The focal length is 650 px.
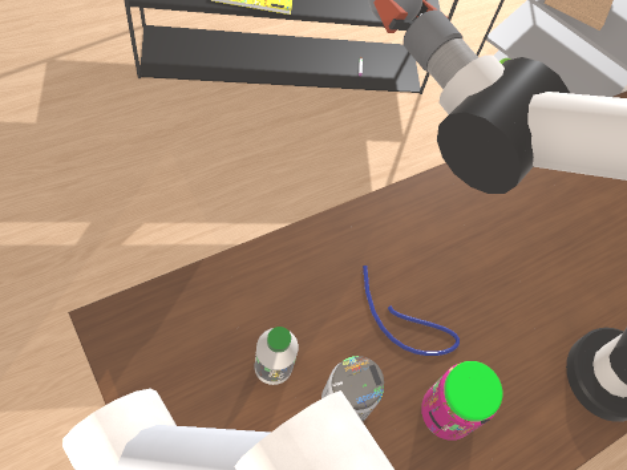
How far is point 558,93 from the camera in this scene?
0.667 meters

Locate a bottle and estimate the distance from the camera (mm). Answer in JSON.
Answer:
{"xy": [275, 355], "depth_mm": 847}

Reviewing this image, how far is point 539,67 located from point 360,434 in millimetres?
453

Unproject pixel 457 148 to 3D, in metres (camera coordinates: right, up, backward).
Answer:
(0.158, 0.096, -0.706)

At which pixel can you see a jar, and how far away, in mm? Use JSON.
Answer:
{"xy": [461, 400], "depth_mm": 820}

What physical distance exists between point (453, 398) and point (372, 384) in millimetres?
105

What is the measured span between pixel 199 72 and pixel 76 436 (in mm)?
1583

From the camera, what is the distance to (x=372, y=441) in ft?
1.532

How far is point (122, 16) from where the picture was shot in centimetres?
211.8

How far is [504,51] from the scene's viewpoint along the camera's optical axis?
1.956 meters

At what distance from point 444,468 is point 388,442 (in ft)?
0.280

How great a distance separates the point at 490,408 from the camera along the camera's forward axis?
0.819 m

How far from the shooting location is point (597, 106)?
0.626 m

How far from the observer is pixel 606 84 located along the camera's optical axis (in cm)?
193.8

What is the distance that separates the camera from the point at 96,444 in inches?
23.99

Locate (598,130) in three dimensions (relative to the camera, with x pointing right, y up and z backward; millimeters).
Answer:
(281, 103, -616)
